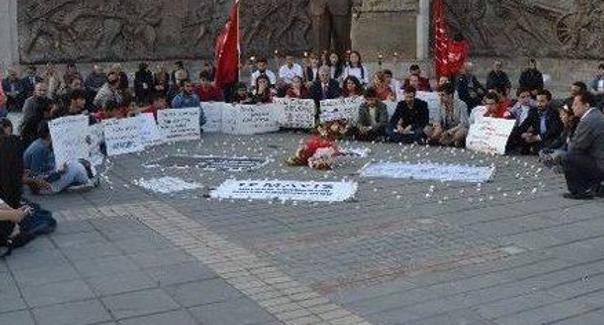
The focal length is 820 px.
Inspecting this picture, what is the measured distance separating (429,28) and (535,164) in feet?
36.8

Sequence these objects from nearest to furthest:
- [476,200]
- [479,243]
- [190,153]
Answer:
[479,243] < [476,200] < [190,153]

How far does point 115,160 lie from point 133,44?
9.77m

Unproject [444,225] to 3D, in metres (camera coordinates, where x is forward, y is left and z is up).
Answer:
(8.63, -1.49, -0.66)

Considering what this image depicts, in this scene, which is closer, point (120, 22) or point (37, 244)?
point (37, 244)

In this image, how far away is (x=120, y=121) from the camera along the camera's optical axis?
1429 cm

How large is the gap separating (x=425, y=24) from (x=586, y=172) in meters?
13.6

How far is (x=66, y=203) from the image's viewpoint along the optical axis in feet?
33.2

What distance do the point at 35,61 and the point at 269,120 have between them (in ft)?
26.2

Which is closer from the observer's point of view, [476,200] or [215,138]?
[476,200]

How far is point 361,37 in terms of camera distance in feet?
76.1

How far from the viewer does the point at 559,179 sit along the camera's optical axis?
1124 centimetres

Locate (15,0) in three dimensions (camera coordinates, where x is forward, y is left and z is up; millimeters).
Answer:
(21084, 7404, 4192)

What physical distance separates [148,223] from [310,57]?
38.5 feet

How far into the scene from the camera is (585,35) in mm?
21185

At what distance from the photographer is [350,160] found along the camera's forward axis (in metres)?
13.1

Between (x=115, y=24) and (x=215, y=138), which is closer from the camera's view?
(x=215, y=138)

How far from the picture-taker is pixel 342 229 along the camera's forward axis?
8509mm

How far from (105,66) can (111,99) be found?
6.87 metres

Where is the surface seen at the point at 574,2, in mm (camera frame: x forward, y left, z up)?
(21396, -7094, 4186)

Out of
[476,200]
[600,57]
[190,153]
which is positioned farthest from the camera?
[600,57]

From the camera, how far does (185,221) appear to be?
8.99 m

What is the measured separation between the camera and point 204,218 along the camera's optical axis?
9.12 m
